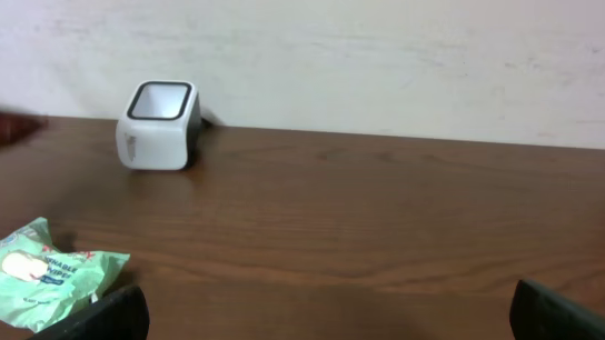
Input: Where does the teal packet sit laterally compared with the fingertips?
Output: Around 0.207 metres to the left.
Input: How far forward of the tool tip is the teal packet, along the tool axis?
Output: Close to 0.131 metres.
